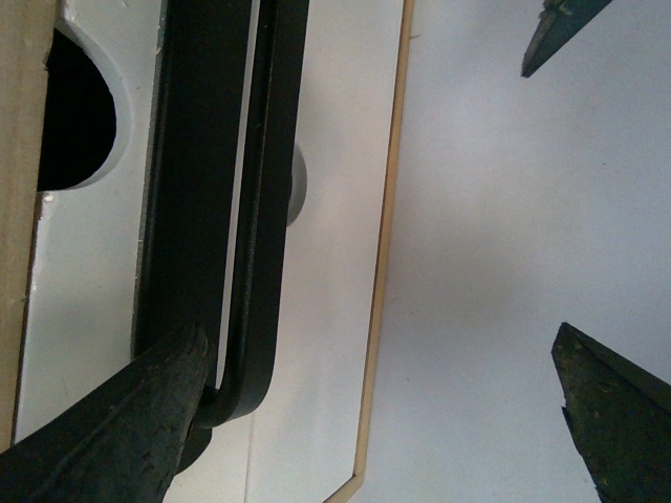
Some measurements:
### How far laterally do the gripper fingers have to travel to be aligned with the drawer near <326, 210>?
1.3 centimetres to the left

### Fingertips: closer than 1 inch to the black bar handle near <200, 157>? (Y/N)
N

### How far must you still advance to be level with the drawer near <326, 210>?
10.6 centimetres

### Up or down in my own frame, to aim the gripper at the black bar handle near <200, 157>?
up

